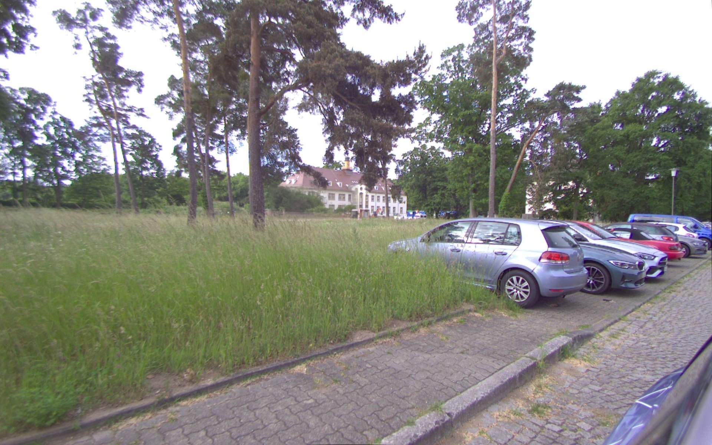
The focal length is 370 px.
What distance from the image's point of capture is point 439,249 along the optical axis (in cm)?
630

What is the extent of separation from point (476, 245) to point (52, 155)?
98808 millimetres

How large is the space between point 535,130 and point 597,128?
15484 millimetres

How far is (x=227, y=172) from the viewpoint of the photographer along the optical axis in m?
46.2

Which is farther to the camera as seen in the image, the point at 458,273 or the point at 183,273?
the point at 458,273

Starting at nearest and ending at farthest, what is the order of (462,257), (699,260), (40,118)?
(462,257) → (699,260) → (40,118)

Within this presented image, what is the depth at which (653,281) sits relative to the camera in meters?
9.20

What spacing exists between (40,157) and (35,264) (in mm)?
96377

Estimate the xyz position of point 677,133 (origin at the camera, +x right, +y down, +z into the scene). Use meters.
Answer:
(51.17, -12.84, 57.71)

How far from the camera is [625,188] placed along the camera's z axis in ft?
183

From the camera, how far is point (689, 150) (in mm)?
64761

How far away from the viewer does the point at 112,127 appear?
4709cm

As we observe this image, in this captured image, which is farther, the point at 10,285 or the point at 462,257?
the point at 462,257

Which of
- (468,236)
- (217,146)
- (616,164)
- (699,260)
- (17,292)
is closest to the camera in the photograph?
(17,292)

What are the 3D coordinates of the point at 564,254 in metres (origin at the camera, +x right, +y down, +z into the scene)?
(3.52, 0.58, 6.08)

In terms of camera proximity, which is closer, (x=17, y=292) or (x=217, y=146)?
(x=17, y=292)

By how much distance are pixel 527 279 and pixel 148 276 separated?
218 inches

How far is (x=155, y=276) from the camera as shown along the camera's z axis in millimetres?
3910

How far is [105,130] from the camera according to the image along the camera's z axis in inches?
1818

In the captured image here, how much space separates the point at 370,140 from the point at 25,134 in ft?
305

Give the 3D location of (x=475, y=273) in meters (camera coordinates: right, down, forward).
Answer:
(2.03, 0.86, 5.98)

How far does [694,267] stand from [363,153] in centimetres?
1149

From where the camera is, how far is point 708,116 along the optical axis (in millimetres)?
57859
